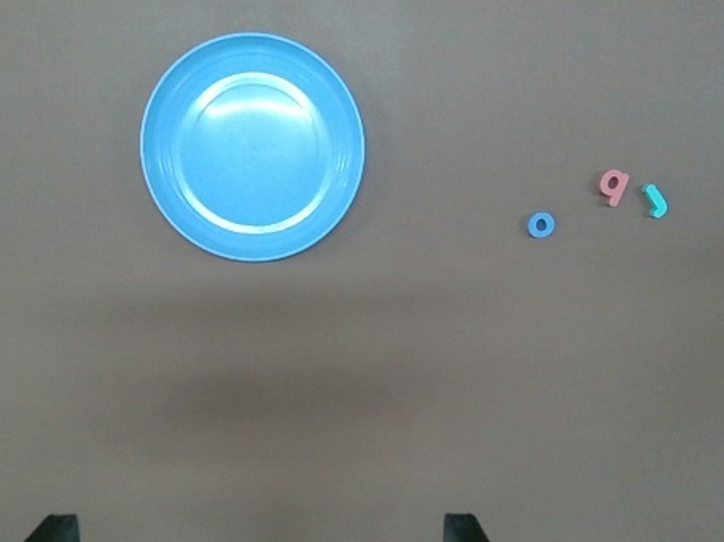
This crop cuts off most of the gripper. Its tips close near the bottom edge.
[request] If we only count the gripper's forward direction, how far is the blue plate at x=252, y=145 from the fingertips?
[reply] Around 16.2 inches.
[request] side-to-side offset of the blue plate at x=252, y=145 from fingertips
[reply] 1.4 inches to the left.
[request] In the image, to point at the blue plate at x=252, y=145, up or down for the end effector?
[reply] Up.
